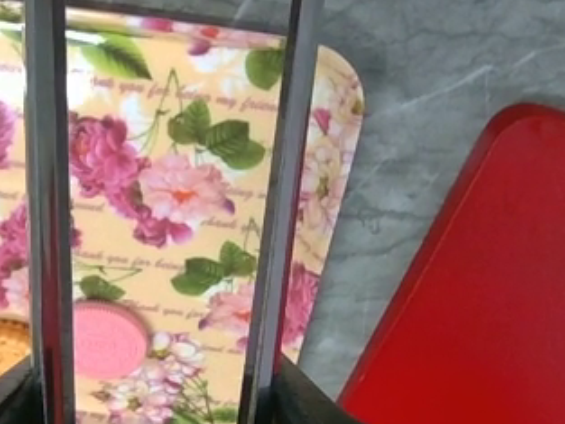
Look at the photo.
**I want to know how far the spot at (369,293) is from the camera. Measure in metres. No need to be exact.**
Roughly 0.31 m.

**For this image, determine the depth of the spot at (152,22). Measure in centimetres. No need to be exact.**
Roughly 23 cm.

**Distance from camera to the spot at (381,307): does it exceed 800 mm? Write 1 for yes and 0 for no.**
0

